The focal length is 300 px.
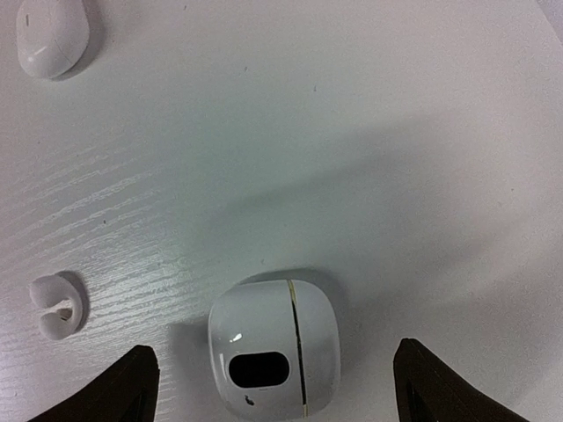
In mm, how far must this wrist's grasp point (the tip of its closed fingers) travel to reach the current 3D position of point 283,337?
14

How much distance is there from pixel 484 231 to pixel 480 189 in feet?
0.068

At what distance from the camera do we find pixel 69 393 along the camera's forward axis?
3.91 inches

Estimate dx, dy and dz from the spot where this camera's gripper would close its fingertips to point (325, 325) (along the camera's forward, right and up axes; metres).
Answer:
(0.001, 0.017, 0.014)

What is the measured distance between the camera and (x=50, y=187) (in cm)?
10.8

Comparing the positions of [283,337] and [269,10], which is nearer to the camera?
[283,337]

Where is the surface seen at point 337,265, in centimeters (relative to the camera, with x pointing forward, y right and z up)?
(11.6, 2.4, -2.1)

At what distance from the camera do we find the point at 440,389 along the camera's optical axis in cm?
6.8

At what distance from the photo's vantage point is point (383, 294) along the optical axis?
11.6 centimetres

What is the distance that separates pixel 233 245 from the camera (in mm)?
113

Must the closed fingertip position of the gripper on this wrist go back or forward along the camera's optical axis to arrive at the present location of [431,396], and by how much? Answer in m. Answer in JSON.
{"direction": "back", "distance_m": 0.020}

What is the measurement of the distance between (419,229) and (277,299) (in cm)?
7.0

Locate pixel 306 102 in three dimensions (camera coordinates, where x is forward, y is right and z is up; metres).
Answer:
(0.122, 0.013, 0.046)

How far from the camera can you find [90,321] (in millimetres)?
105

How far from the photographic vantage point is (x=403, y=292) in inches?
4.61

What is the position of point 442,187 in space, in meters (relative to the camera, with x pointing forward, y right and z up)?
(0.123, 0.076, 0.011)

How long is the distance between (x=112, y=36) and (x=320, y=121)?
0.366ft

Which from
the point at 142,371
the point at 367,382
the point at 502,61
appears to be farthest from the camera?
the point at 502,61

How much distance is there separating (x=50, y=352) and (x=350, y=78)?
0.186 m

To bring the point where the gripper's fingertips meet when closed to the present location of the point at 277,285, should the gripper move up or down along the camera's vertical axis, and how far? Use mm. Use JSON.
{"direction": "up", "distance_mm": 28}

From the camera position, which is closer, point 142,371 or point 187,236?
point 142,371

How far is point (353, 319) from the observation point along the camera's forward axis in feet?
0.375

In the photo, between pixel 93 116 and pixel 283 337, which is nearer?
pixel 283 337

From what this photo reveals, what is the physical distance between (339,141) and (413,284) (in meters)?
0.068

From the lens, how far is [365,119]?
0.405 feet

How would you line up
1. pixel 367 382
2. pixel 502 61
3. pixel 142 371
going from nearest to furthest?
pixel 142 371
pixel 367 382
pixel 502 61
